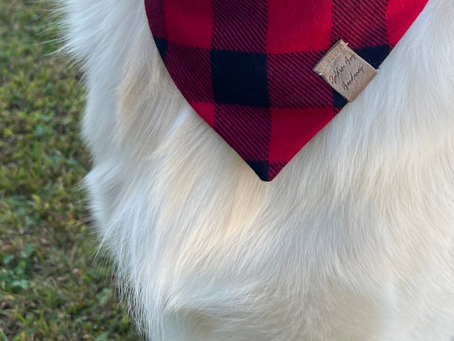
**Question:** What would you say the width of the fabric tag label is, in centimeters?
**Answer:** 2.2 centimeters.

